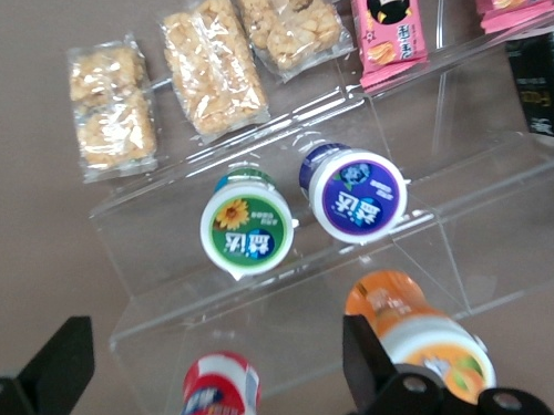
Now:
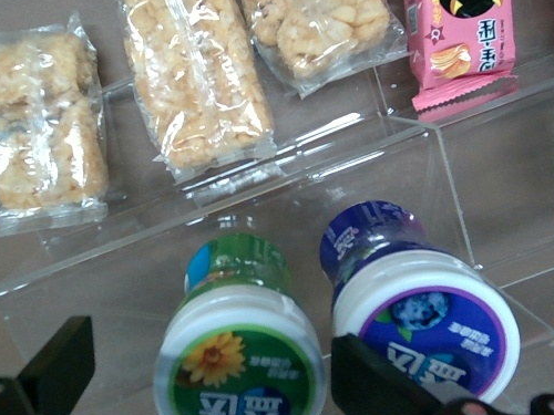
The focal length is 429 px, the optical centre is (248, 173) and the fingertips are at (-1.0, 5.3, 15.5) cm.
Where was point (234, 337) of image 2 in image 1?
[242, 201]
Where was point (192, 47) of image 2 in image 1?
[211, 52]
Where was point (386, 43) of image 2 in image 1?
[339, 43]
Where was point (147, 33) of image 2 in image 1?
[180, 44]
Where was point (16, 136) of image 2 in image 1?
[96, 116]
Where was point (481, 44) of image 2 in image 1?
[400, 41]
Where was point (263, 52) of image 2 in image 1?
[258, 53]
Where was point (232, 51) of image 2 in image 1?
[237, 53]
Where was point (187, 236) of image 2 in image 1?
[213, 173]
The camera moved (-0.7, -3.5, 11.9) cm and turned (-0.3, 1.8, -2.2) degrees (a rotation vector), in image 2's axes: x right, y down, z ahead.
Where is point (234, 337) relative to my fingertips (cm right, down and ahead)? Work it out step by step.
In image 1: (242, 201)
Lens distortion: small
Corrected for the turn = (242, 201) rotated by (0.3, -1.8, 2.2) degrees = (227, 198)
Disparity in y = 198 − 337 = -139 px
Pixels from centre = 198 − 173 = 25 px
Depth = (focal length × move down − pixels from centre × move ahead) ÷ disparity = (429 × (-3.5) − 25 × 11.9) ÷ (-139) = (-1501.5 − 297.5) ÷ (-139) = -1799 ÷ (-139) = 12.9 cm
Right of the camera = (x − centre x) × depth ÷ focal length = (234 − 248) × 12.9 ÷ 429 = -0.4 cm
Down from the camera = (y − centre y) × depth ÷ focal length = (337 − 173) × 12.9 ÷ 429 = 4.9 cm
From the fingertips = (right, down, depth) − fingertips = (-0.4, 4.9, 12.9) − (-1.0, 5.3, 15.5) = (0.6, -0.4, -2.6) cm
Between the fingers? maybe
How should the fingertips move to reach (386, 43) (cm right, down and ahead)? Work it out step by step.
In image 1: (339, 43)
Lens distortion: small
Corrected for the turn = (339, 43) rotated by (0.3, -1.8, 2.2) degrees = (330, 45)
Disparity in x = 330 − 386 = -56 px
Pixels from centre = 330 − 248 = 82 px
Depth = (focal length × move right − pixels from centre × move ahead) ÷ disparity = (429 × (-0.7) − 82 × 11.9) ÷ (-56) = (-300.3 − 975.8) ÷ (-56) = -1276.1 ÷ (-56) = 22.8 cm
Right of the camera = (x − centre x) × depth ÷ focal length = (386 − 248) × 22.8 ÷ 429 = 7.3 cm
Down from the camera = (y − centre y) × depth ÷ focal length = (43 − 173) × 22.8 ÷ 429 = -6.9 cm
From the fingertips = (right, down, depth) − fingertips = (7.3, -6.9, 22.8) − (-1.0, 5.3, 15.5) = (8.3, -12.2, 7.3) cm
Between the fingers? no
